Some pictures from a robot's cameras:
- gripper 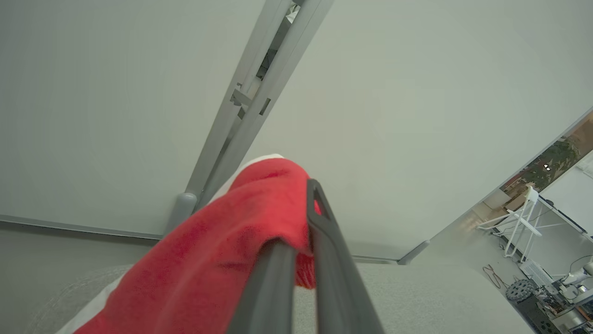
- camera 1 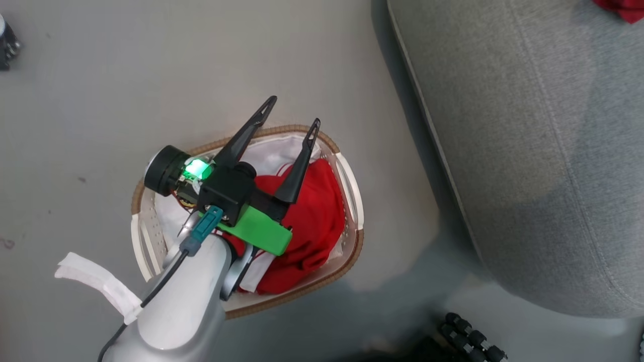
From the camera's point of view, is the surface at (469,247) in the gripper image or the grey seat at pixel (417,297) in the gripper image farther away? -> The surface at (469,247) in the gripper image, it's more distant.
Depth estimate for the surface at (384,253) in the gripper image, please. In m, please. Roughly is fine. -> I'd say 1.02 meters.
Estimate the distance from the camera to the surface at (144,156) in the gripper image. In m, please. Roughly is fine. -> About 0.43 meters from the camera.
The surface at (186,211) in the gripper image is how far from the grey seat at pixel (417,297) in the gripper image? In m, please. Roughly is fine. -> I get 0.53 meters.
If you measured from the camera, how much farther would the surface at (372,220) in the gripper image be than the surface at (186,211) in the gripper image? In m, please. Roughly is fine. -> 0.27 meters, approximately.
